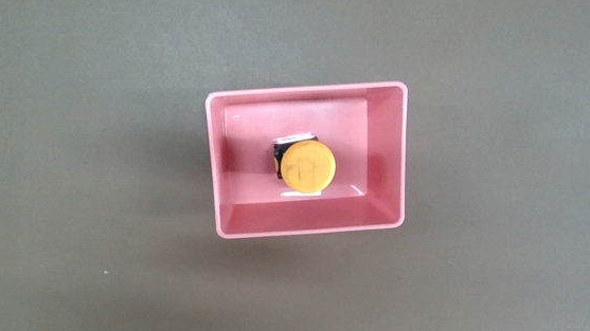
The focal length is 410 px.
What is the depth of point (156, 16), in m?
0.34
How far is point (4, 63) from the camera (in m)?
0.34
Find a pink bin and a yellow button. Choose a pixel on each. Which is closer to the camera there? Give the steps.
Pink bin: pixel (358, 120), depth ≈ 36.1 cm
Yellow button: pixel (308, 162), depth ≈ 28.8 cm
Depths: 28.8 < 36.1
Closer: yellow button
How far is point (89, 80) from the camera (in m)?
0.35
